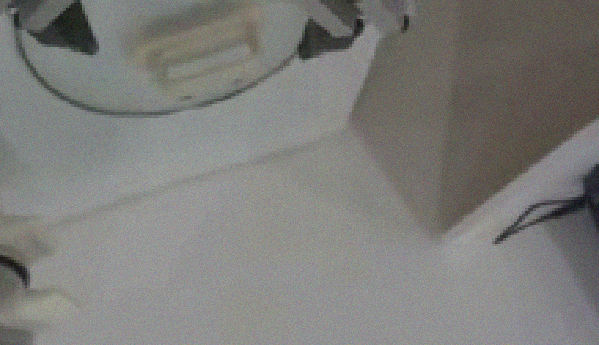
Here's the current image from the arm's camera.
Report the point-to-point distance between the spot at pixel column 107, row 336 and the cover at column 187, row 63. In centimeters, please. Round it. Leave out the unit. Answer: 40
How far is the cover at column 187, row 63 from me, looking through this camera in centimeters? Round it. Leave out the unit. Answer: 39
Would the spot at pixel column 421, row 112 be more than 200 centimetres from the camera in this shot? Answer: no
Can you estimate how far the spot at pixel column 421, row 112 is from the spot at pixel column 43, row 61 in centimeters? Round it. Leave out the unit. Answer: 58
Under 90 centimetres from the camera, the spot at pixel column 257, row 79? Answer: yes
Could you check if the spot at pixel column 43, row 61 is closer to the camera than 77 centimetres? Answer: yes
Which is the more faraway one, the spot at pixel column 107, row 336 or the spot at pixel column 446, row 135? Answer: spot at pixel column 446, row 135
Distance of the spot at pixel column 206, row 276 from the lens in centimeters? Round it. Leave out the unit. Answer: 67
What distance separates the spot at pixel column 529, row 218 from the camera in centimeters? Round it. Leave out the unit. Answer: 72
